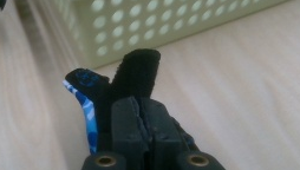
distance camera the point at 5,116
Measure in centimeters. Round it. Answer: roughly 20 centimeters
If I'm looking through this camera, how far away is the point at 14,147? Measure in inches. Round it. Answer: roughly 7 inches
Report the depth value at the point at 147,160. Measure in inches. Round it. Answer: roughly 3 inches
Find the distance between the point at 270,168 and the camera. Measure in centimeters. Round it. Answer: roughly 19 centimeters
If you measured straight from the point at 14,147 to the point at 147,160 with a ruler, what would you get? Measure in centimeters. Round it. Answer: roughly 15 centimeters
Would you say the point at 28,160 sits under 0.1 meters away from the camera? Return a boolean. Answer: false
